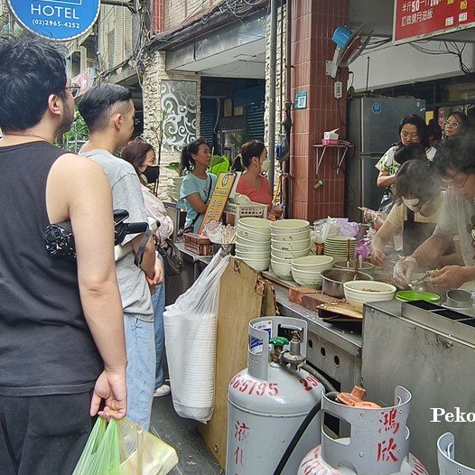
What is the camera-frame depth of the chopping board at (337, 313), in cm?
307.6
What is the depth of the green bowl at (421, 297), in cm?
303.9
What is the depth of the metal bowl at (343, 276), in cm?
367.3
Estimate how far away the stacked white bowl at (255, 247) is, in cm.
428.9
